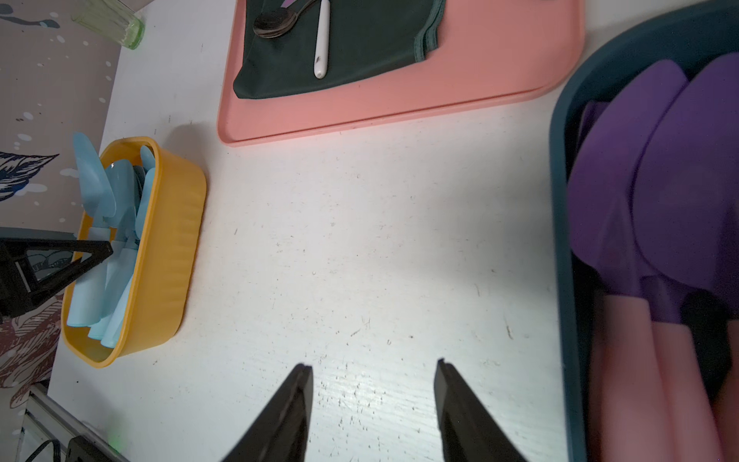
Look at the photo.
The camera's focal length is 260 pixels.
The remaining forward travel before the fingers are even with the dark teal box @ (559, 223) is 5 cm.
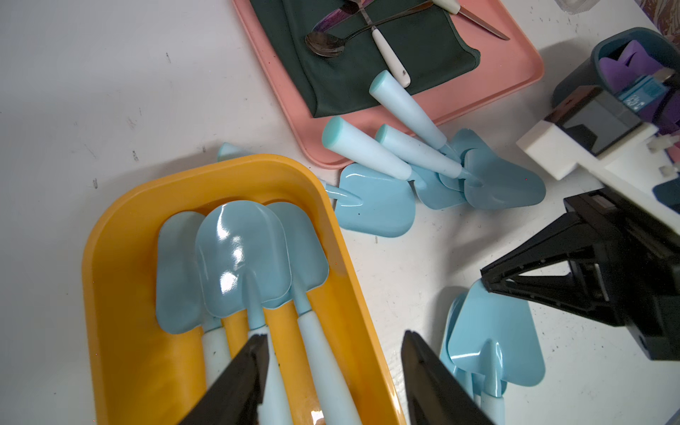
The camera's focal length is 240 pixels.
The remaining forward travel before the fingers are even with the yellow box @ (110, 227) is 7 cm.
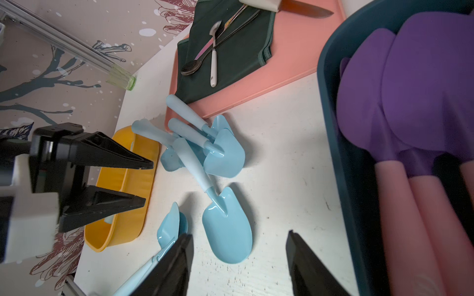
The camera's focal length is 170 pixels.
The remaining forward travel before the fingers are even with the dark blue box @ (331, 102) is 8 cm.
